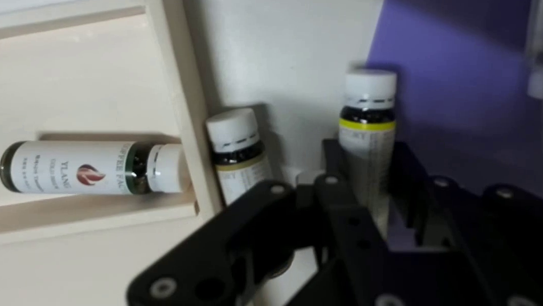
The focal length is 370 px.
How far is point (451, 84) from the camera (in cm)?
17.0
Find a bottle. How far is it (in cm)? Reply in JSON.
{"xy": [45, 167], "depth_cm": 16.1}
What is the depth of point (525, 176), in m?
0.18
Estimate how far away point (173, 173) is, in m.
0.16
